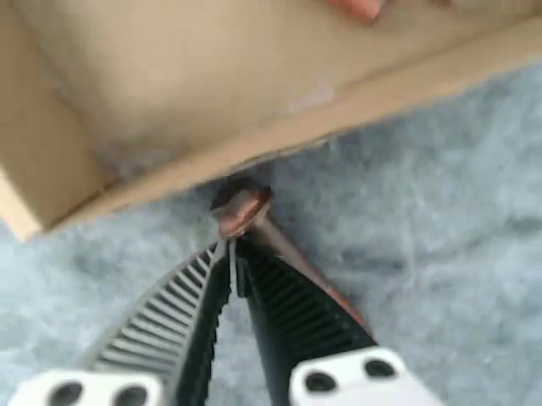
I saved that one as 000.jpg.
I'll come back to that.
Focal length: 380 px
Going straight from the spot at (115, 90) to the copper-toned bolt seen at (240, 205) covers 4.9 cm.
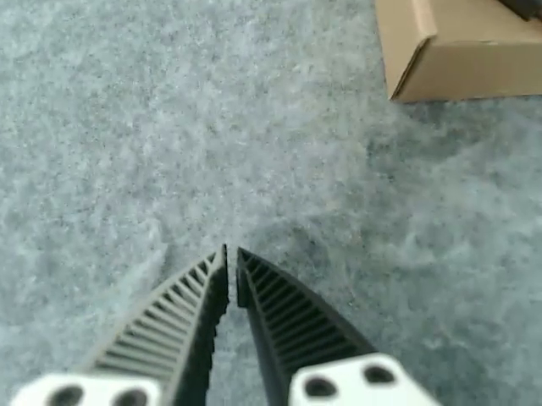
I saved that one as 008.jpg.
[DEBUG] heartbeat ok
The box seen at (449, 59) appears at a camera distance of 12.7 cm.
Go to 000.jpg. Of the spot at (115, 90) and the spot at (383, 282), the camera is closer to the spot at (115, 90).
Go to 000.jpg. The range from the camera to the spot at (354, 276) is 13.0 cm.
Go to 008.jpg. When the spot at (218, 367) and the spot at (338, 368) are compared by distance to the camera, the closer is the spot at (338, 368).
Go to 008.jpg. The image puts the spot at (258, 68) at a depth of 16.0 cm.
